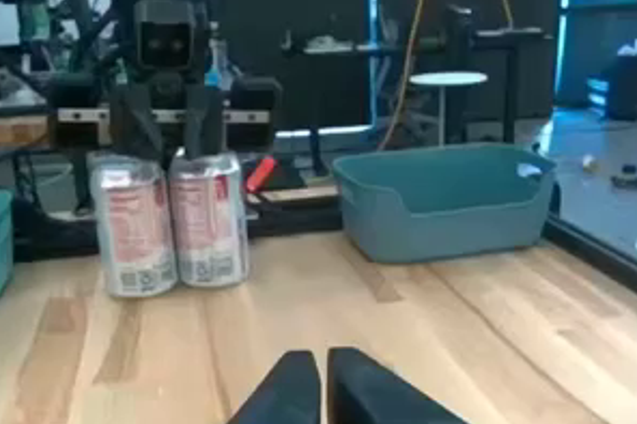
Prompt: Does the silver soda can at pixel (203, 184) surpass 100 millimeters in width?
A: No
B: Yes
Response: A

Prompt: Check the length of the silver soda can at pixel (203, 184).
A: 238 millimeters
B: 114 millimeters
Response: B

